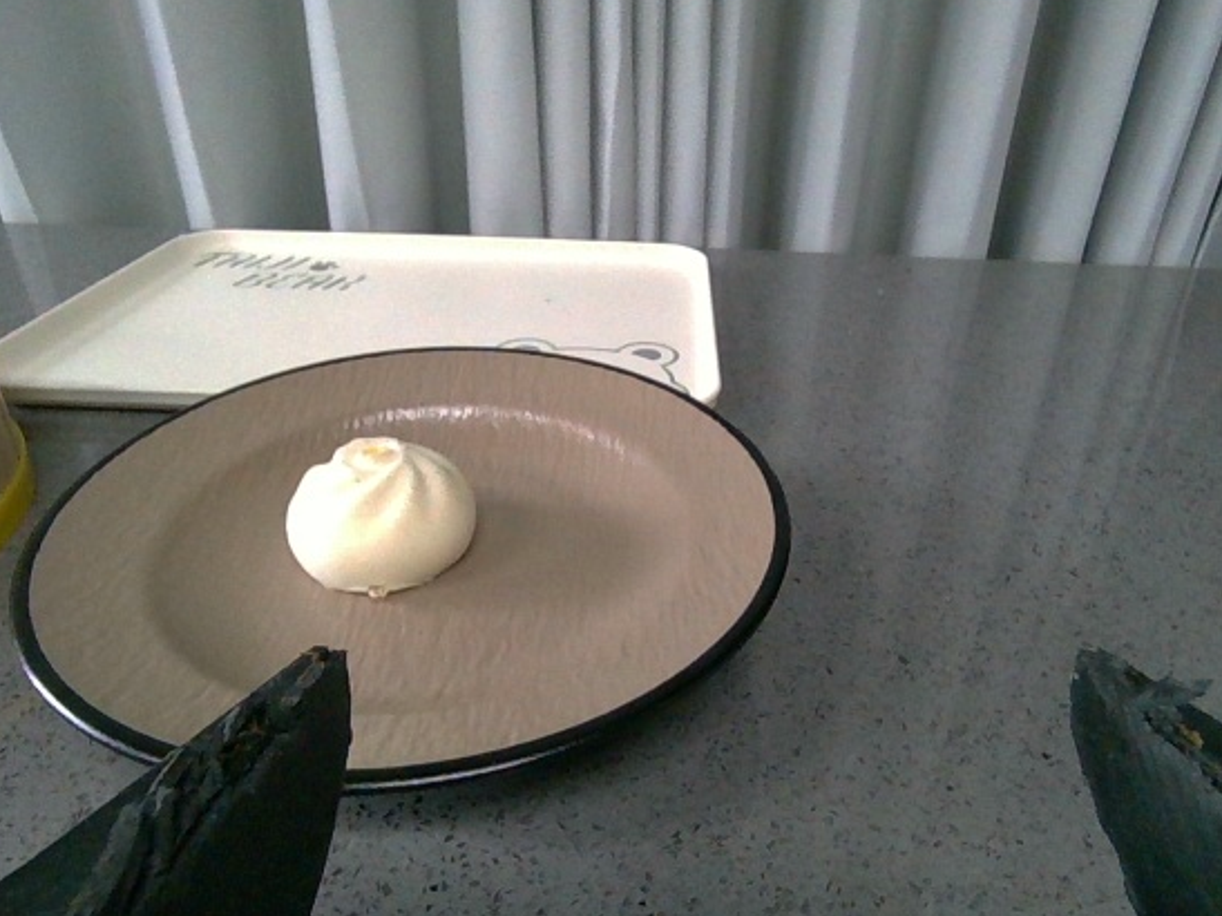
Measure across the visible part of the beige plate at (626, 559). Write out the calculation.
Real size ≈ 21.1 cm
Edges: (16, 627), (784, 509)
Size in pixels = √((784 - 16)² + (627 - 509)²) = 777 px
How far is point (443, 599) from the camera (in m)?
0.275
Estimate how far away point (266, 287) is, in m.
0.597
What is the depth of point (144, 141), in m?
0.713
